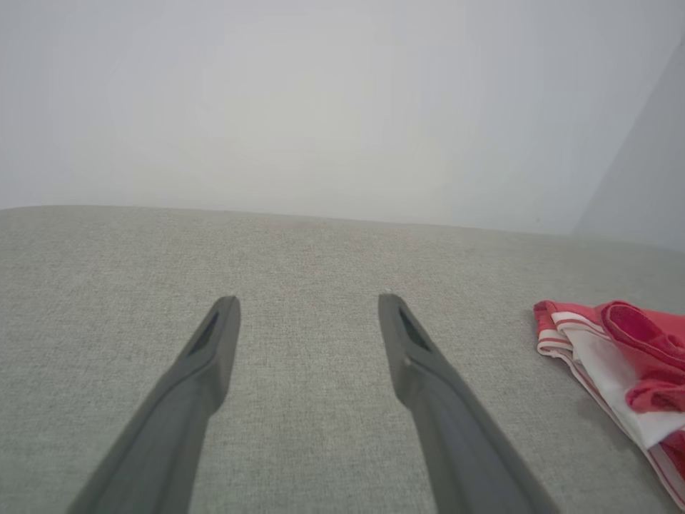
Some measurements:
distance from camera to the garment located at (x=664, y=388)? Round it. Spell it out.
eight inches
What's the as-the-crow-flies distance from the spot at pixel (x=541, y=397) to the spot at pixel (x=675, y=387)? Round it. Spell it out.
three inches
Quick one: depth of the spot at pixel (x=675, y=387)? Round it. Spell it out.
eight inches
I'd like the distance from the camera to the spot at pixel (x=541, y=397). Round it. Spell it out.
ten inches
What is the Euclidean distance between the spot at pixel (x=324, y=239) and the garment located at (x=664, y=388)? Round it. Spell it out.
eleven inches
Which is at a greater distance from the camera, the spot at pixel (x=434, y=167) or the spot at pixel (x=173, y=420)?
the spot at pixel (x=434, y=167)
